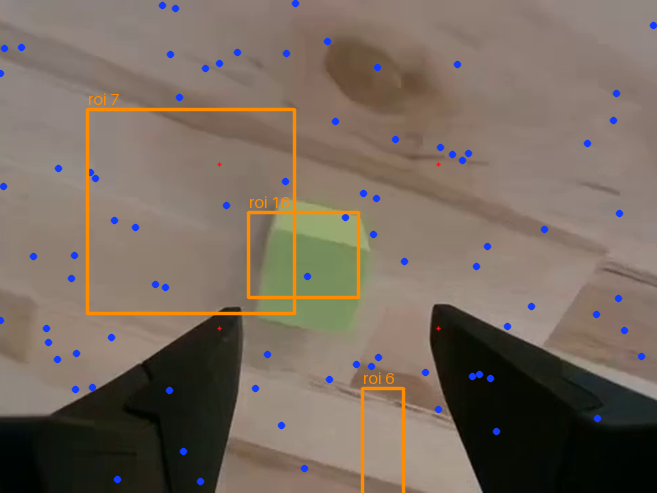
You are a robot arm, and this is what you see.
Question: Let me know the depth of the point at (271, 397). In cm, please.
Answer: 18.5 cm

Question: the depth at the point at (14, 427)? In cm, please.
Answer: 3.3 cm

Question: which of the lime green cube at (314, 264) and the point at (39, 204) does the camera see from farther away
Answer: the point at (39, 204)

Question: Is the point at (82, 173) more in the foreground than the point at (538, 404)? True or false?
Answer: false

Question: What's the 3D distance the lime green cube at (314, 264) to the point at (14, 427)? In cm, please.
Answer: 9.6 cm

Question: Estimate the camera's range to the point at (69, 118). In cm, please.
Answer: 14.1 cm

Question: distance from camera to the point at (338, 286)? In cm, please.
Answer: 12.9 cm

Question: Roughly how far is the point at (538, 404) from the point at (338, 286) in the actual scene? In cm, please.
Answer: 6.9 cm

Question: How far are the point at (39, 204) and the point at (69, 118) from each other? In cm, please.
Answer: 3.5 cm

